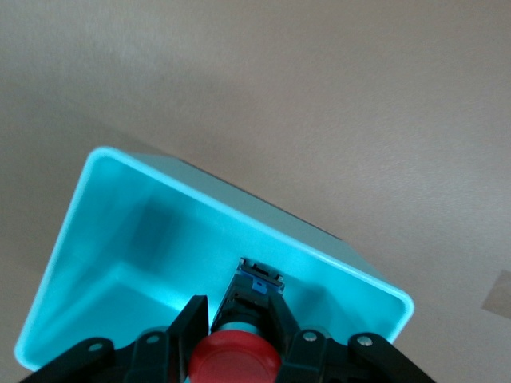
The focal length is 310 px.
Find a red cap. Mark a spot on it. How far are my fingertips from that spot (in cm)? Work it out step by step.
Where the fingertips would meet: pixel (238, 311), depth ~ 16.4 cm
Red cap: pixel (235, 361), depth ~ 11.9 cm
Forward = object depth - fingertip depth = 11.9 - 16.4 = -4.5 cm
Right of the fingertips ~ 0.2 cm
Down from the fingertips ~ 0.2 cm
Straight-line distance = sqrt(forward**2 + right**2 + down**2) = sqrt((-4.5)**2 + 0.2**2 + 0.2**2) = 4.5 cm
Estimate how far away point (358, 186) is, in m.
0.188
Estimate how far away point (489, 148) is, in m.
0.181
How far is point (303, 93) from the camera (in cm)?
17.8
